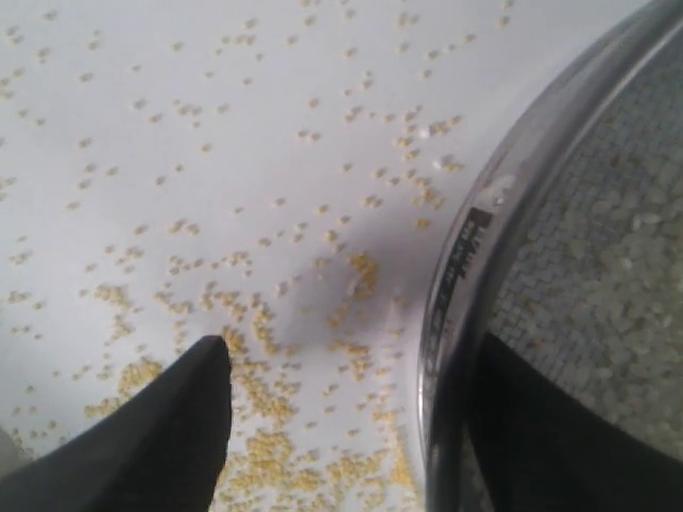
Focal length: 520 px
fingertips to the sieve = 5.8 cm
